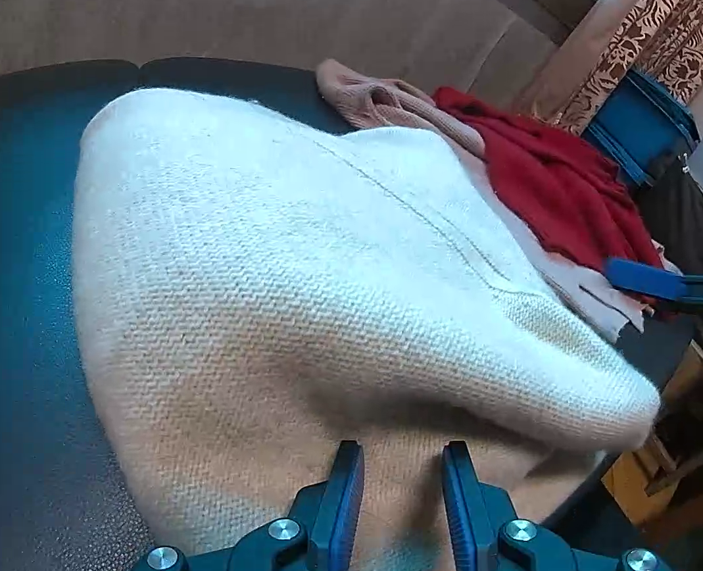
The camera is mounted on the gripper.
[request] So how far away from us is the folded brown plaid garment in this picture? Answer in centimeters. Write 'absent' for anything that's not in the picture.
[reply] absent
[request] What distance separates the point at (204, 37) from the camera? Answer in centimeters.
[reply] 56.0 centimeters
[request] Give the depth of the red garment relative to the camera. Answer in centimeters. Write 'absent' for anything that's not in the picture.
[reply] 46.1 centimeters
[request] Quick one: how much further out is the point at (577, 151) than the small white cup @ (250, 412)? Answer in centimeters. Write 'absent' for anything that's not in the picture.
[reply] absent
